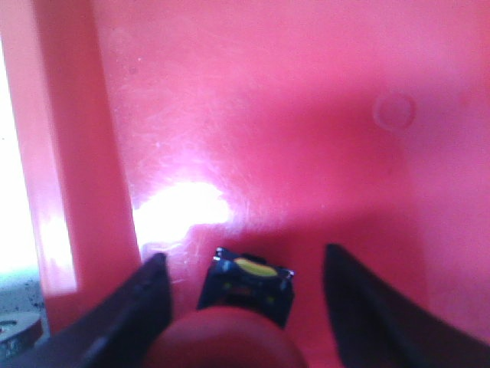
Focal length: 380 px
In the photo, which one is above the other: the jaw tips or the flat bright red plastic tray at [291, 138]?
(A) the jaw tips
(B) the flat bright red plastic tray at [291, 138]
B
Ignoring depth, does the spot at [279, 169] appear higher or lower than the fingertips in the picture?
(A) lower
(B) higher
B
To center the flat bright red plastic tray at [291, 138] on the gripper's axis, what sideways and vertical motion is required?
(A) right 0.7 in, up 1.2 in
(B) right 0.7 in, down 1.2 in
A
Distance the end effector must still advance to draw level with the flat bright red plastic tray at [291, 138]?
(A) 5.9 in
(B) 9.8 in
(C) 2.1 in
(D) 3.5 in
C
